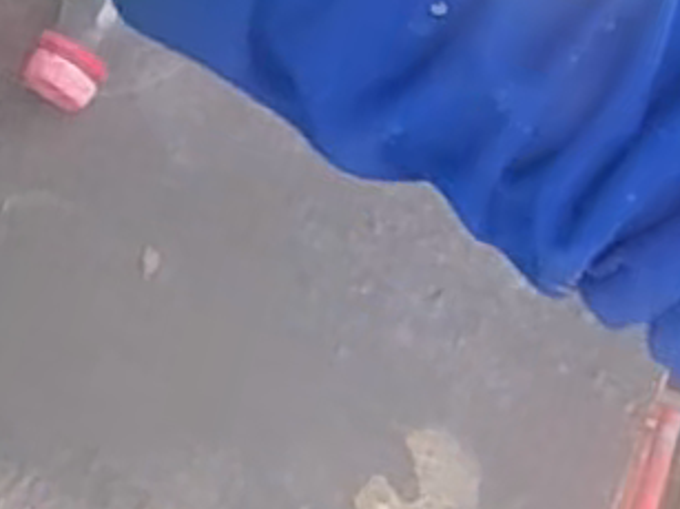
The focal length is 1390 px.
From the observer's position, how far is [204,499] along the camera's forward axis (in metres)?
0.499

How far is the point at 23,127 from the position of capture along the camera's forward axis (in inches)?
22.63

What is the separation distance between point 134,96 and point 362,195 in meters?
0.105

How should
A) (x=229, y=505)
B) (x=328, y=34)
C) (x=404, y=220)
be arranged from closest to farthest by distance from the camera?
(x=328, y=34)
(x=229, y=505)
(x=404, y=220)

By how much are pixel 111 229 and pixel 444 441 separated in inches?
6.20

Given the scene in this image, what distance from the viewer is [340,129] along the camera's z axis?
0.957 ft

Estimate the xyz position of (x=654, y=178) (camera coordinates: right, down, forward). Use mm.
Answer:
(57, -14, 253)

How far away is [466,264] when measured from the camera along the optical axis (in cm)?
54.3

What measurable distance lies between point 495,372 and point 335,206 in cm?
9.3

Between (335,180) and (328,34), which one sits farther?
(335,180)

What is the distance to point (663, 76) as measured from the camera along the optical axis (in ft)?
0.834

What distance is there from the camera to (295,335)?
531mm

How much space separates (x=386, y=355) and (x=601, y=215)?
0.275 m

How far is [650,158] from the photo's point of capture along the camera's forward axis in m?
0.252

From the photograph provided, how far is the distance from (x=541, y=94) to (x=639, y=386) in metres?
0.283

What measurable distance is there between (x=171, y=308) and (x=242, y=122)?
8.5 cm

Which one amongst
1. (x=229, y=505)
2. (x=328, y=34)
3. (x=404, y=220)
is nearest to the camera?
(x=328, y=34)

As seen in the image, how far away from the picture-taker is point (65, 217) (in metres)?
0.557

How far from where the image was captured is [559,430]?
0.509 metres

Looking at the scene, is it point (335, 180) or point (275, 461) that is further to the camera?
point (335, 180)

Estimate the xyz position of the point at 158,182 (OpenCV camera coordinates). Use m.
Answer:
(-0.074, -0.029, 0.564)

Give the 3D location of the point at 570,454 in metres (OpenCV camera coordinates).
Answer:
(0.083, 0.072, 0.504)
